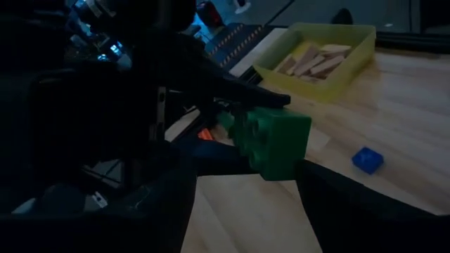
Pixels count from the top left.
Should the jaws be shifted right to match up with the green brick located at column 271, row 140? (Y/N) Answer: Y
